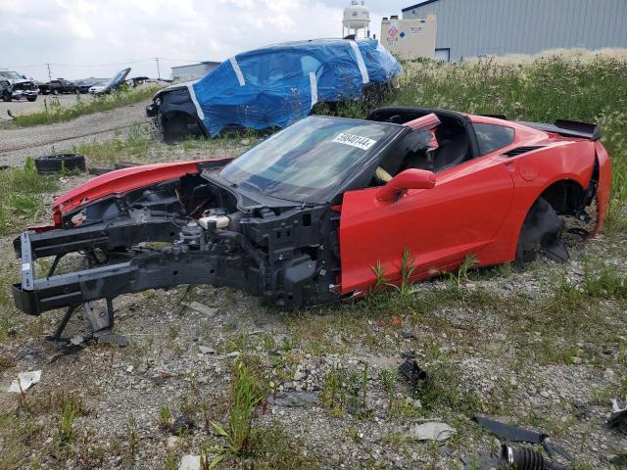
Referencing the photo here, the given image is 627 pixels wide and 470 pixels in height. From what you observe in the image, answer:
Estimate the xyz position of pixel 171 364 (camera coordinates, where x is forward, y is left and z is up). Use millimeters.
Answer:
(3129, 830, -761)

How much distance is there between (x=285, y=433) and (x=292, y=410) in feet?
0.67

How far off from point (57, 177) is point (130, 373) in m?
5.82

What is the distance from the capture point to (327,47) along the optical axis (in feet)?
35.6

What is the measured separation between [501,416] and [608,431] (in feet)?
1.66

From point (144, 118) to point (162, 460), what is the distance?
1423cm

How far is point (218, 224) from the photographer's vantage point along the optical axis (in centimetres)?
344

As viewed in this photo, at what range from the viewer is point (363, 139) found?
392 cm

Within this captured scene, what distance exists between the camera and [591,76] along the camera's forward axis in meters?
11.5

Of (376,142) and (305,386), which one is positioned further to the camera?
(376,142)

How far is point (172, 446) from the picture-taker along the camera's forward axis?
2.45m

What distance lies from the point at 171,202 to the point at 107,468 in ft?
7.93

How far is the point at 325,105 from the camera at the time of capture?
10.7m

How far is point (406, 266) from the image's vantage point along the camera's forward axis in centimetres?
378

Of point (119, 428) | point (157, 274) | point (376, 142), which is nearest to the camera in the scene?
point (119, 428)

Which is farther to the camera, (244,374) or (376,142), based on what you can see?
(376,142)

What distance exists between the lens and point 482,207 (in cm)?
403

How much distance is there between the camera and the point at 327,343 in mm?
3336

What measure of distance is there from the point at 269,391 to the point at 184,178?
2.27m

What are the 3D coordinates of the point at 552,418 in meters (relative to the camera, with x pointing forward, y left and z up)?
(2.72, -1.22, -0.94)

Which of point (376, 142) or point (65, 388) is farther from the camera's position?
point (376, 142)

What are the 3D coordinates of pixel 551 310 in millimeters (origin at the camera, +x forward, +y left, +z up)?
(3871, -1724, -551)

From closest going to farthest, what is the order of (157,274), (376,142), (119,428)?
(119,428)
(157,274)
(376,142)
